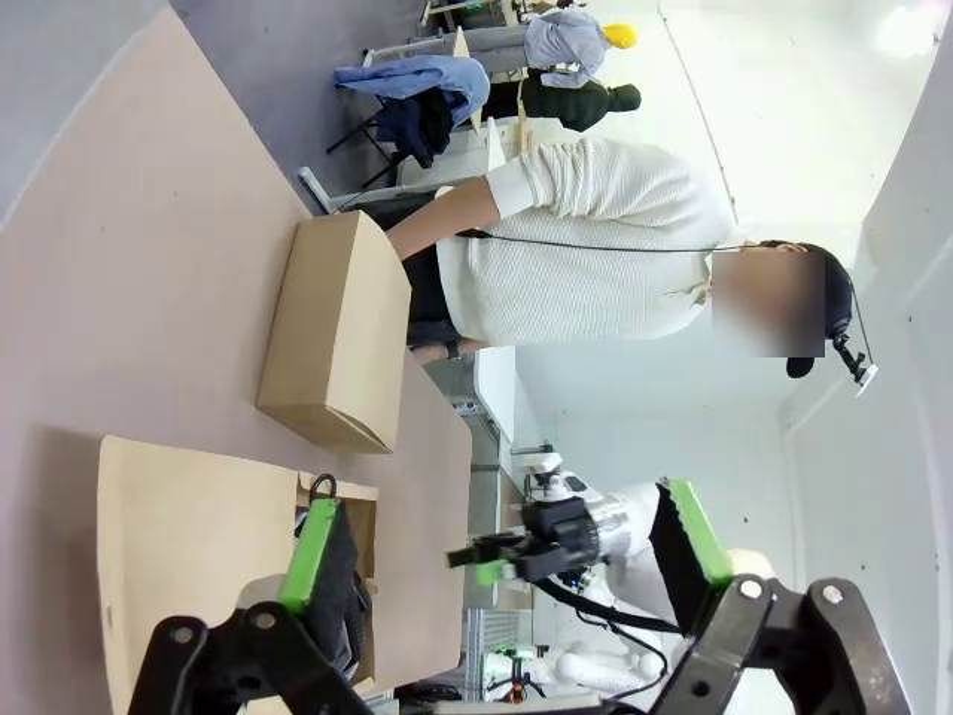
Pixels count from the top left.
Please, the length of the cardboard box located at (332, 376) in inches?
=> approx. 10.9 in
